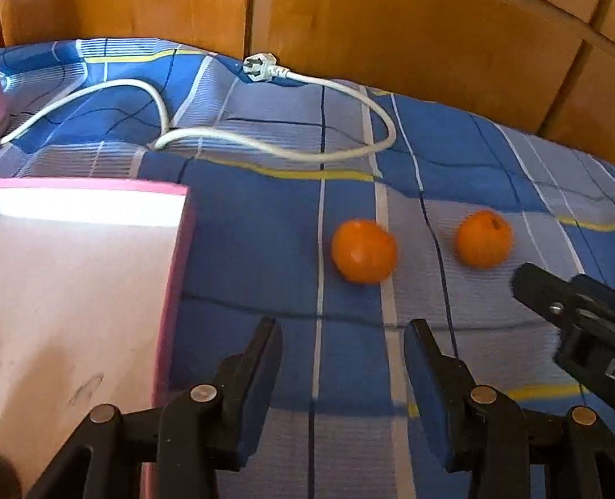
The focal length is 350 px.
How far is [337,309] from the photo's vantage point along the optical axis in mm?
183

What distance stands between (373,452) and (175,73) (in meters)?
0.36

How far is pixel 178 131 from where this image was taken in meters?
0.21

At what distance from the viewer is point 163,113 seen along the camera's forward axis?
0.27 meters

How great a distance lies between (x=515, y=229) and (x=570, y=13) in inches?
11.42

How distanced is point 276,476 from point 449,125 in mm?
331

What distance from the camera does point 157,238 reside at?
0.612 ft

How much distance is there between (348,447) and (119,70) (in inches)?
15.87

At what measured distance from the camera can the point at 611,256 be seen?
235mm

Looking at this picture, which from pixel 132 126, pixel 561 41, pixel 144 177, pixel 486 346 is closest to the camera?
pixel 486 346

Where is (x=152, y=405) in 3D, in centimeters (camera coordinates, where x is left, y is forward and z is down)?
(5.9, 11.1, 5.8)

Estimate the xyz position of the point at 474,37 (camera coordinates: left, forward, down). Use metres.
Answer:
(-0.179, 0.299, -0.234)

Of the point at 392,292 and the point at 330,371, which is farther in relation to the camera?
the point at 392,292

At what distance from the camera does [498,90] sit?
345 mm

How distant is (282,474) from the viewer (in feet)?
0.41

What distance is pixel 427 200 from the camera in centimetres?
24.6

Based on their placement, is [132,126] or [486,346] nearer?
[486,346]

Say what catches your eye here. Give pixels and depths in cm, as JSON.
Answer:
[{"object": "pink-rimmed white box", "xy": [61, 294], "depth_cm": 15.8}]
